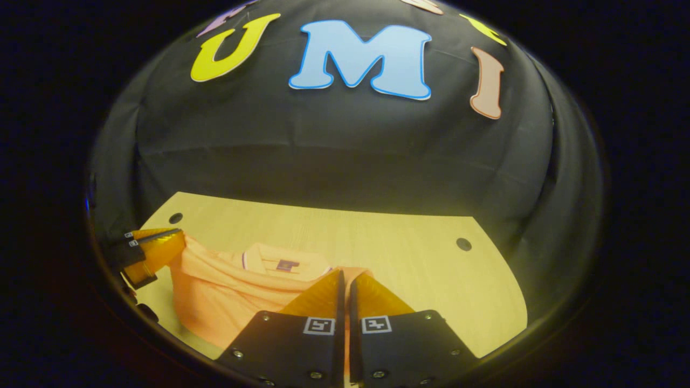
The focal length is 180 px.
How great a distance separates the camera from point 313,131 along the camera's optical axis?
0.391m

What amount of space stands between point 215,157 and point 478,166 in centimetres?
82.7

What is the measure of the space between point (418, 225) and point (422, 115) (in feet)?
1.093

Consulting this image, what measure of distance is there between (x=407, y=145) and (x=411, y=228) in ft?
0.802

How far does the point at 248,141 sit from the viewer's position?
1.296ft

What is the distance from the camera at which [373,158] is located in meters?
0.425

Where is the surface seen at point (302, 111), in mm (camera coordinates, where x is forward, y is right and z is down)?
(362, -104, -241)

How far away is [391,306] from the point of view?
82 millimetres

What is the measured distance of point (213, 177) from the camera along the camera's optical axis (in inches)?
17.68

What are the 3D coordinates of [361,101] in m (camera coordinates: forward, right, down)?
(0.347, 0.039, -0.263)

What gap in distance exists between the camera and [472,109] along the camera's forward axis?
0.319 m

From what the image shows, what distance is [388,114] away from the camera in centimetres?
36.3

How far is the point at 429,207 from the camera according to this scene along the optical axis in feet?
1.638

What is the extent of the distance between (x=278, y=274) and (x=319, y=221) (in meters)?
0.185

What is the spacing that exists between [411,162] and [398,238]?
0.744ft

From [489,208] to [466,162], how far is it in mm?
241

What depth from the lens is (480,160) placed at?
40.2 centimetres

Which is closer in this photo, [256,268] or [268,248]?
[256,268]

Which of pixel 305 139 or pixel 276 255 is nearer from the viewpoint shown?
pixel 276 255

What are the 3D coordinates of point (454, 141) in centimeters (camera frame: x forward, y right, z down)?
(38.4, 30.4, -17.9)

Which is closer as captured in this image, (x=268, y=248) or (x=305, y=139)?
(x=268, y=248)
